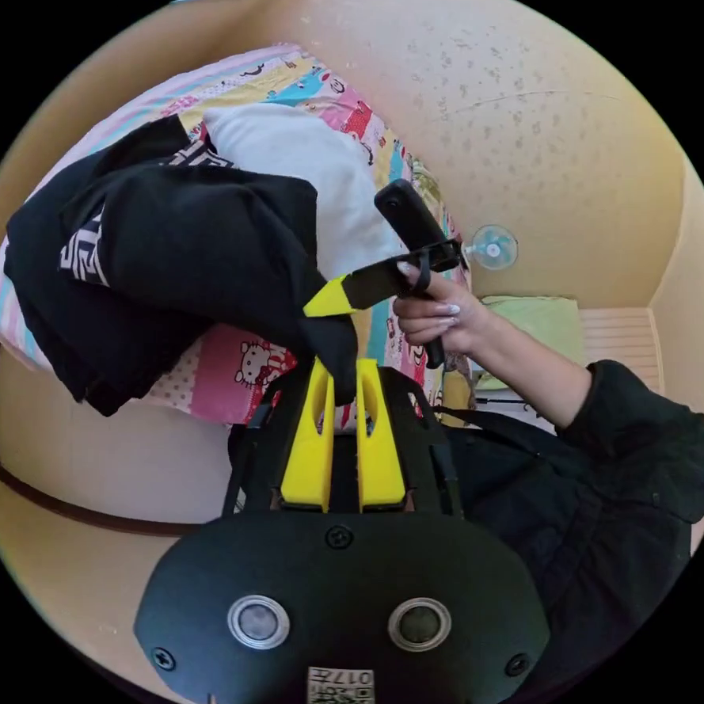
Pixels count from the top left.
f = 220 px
The spot at column 419, row 184 appears at a camera distance of 41.5 in.
Measured from the camera, the spot at column 190, row 482 is 28.0 in away.
The spot at column 458, row 214 sits 58.3 in from the camera.
Taking depth into account, the spot at column 458, row 214 and the spot at column 419, row 184 are 25.4 in apart.
The vector from the spot at column 495, row 233 to the spot at column 190, row 482 has a length of 92.2 in.
The 3D distance between the spot at column 438, row 529 and the spot at column 422, row 177 comes to 61.1 in.
From the look of it, the spot at column 422, row 177 is 42.1 in from the camera.
